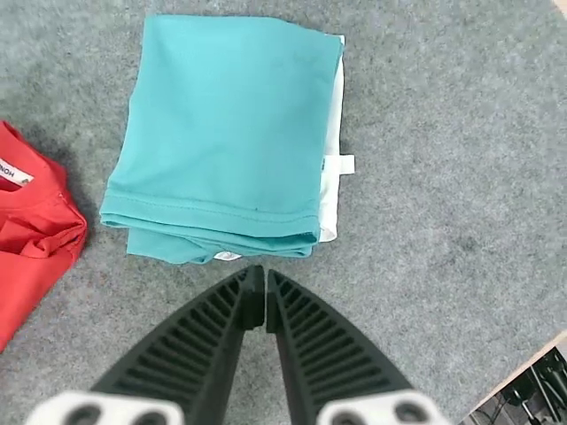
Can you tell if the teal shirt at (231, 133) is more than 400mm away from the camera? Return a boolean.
false

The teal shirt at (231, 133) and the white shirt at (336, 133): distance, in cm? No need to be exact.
approx 8cm

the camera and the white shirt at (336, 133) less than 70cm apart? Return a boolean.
true

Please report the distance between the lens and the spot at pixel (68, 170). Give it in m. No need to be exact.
It's roughly 0.30m from the lens.

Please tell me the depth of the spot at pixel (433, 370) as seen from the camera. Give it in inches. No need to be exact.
It's about 12in away.

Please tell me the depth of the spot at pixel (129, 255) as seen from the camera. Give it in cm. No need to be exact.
It's about 29cm away.

